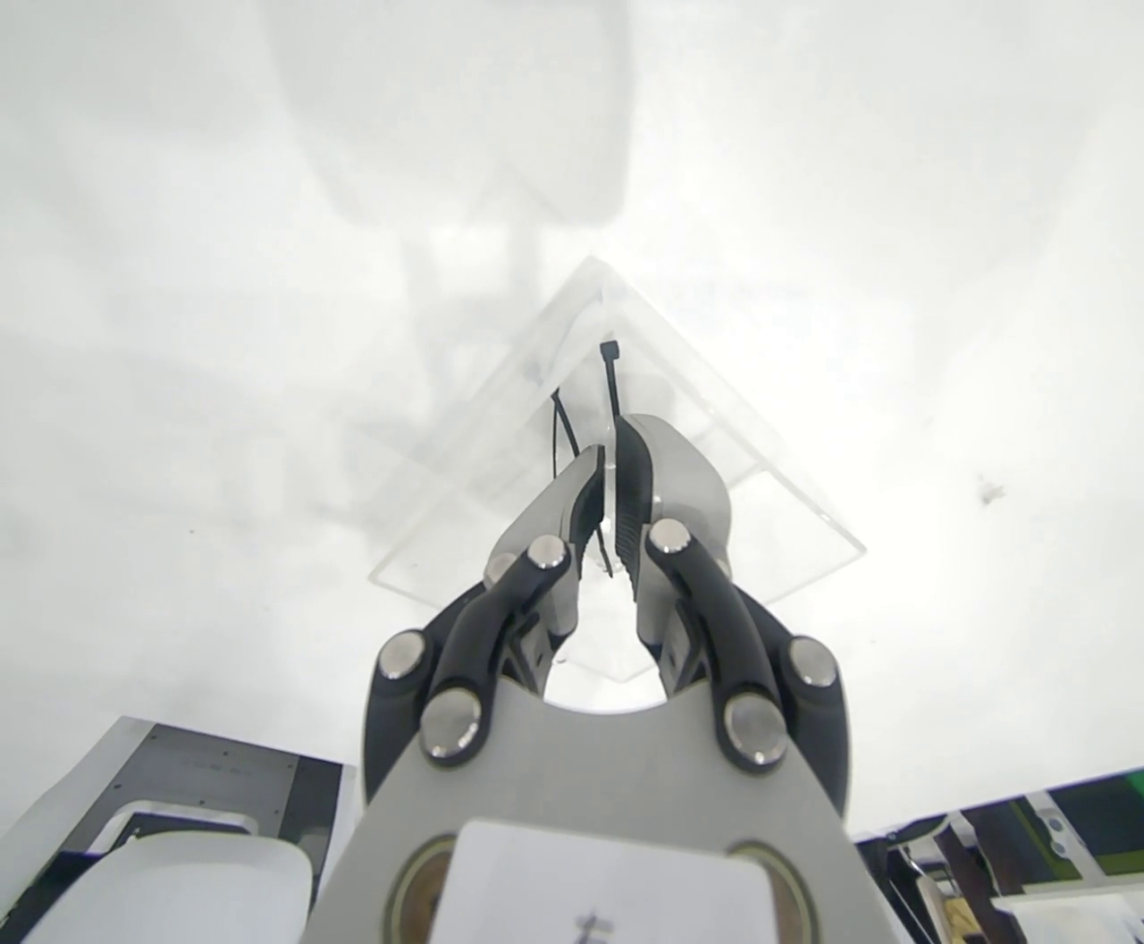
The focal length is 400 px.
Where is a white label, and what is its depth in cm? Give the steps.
Position in the image: (518, 883)
Endpoints: (446, 881), (769, 881)
Size in pixels = 769 − 446 = 323 px
Actual size ≈ 3.8 cm
Distance = focal length × actual size / size in pixels = 400 × 3.8 / 323 = 4.7 cm
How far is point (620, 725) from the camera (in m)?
0.061
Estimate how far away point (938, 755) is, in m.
0.318
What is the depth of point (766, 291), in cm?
10.7
